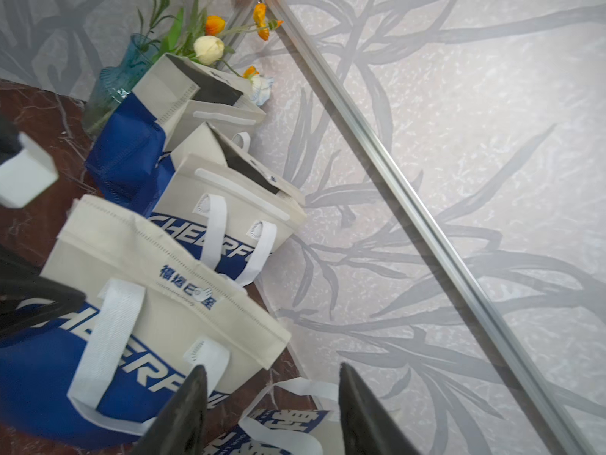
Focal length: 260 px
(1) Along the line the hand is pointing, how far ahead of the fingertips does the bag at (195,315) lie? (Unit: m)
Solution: 0.099 m ahead.
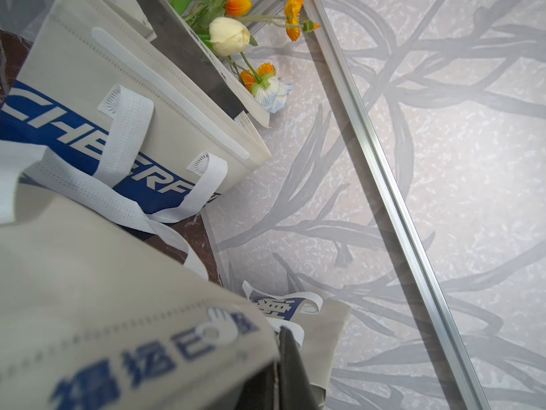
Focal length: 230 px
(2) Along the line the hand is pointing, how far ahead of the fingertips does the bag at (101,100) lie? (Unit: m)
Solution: 0.131 m ahead.
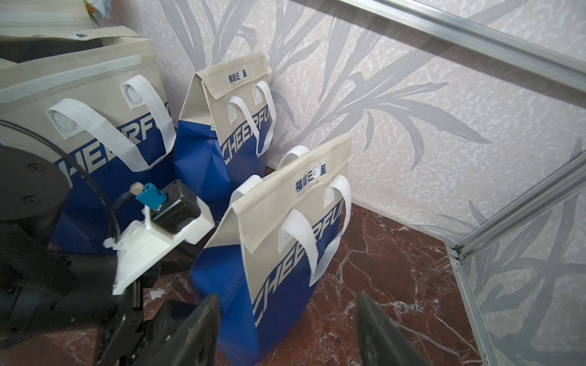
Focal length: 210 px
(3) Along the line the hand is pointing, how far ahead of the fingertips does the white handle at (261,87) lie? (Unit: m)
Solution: 0.347 m ahead.
